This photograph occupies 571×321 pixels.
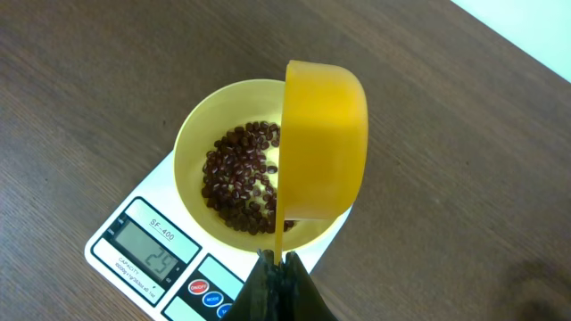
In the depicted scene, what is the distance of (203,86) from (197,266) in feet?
0.565

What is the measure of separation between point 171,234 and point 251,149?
9.1 cm

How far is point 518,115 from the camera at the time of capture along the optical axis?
0.338m

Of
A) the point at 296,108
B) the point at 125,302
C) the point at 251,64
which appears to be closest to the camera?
the point at 296,108

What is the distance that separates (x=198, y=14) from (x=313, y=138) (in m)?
0.289

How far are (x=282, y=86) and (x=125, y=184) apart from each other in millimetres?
164

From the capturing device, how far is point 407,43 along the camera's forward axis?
1.141 feet

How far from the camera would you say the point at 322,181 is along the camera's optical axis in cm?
10.2

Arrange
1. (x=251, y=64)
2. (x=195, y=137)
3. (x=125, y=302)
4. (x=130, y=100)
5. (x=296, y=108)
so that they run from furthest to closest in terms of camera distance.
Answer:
(x=251, y=64) > (x=130, y=100) > (x=125, y=302) > (x=195, y=137) > (x=296, y=108)

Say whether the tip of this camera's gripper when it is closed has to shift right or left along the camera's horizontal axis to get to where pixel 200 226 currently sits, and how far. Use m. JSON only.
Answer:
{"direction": "left", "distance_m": 0.049}

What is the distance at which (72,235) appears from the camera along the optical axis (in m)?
0.237

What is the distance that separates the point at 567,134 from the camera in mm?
340

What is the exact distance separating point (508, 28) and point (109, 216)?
49.6 cm

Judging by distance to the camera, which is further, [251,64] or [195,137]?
[251,64]

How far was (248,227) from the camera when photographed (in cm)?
21.5

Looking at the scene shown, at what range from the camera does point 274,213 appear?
0.718ft

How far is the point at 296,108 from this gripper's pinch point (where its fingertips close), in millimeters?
53

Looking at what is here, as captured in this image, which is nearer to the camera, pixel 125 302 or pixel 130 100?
pixel 125 302

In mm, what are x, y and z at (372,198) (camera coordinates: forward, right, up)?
(282, 87, -37)

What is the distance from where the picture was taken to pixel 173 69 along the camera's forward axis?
0.295 metres

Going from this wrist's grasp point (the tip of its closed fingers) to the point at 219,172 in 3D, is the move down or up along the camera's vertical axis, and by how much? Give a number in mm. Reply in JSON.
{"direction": "up", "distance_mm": 25}

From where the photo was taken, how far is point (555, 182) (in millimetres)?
317

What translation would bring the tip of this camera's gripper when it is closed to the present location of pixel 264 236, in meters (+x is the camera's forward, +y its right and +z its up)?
(0.115, -0.013, -0.021)

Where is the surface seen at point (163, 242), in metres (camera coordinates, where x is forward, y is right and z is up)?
(0.226, -0.093, -0.064)

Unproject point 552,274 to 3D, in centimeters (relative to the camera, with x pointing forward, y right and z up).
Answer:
(28.4, 26.6, -11.3)

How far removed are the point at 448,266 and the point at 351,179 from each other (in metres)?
0.233
